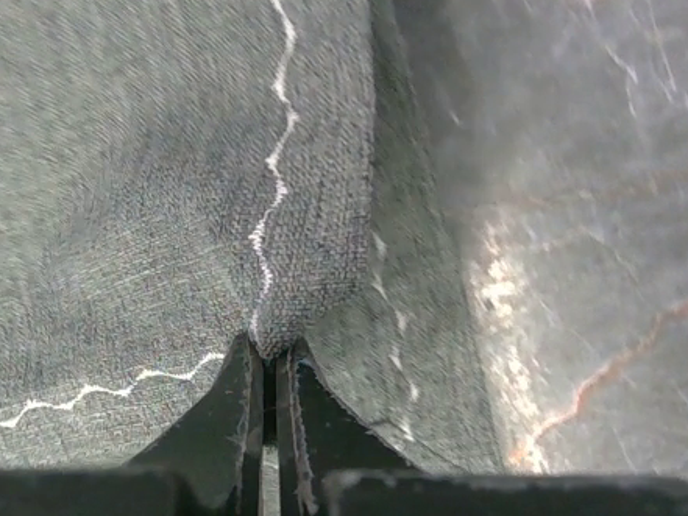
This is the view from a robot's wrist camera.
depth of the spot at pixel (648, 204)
Roughly 17.7 cm from the viewpoint.

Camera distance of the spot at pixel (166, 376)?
About 17.9 cm.

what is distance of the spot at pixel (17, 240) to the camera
Around 18.1 cm.

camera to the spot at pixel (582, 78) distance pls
That's 17.2 cm.

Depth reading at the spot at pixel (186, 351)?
Around 17.6 cm.

